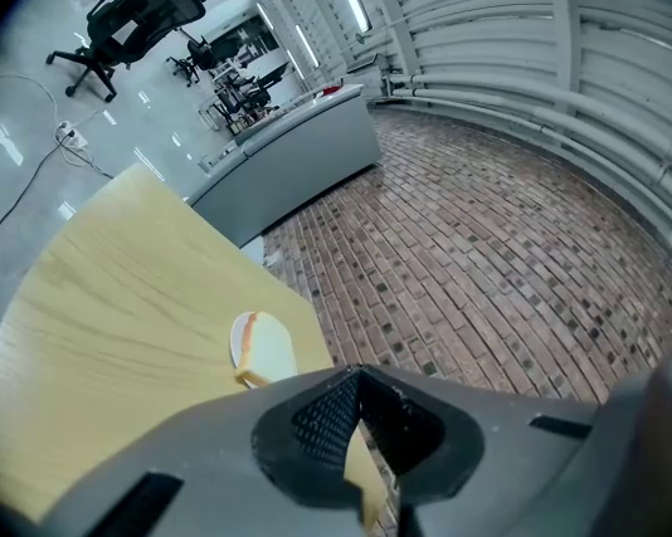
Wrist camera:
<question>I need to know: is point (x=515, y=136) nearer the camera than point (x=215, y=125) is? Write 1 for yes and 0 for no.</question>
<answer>1</answer>
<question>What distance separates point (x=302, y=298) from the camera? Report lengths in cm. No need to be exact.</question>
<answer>65 centimeters.</answer>
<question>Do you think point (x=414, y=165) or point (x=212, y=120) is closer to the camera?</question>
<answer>Point (x=414, y=165).</answer>
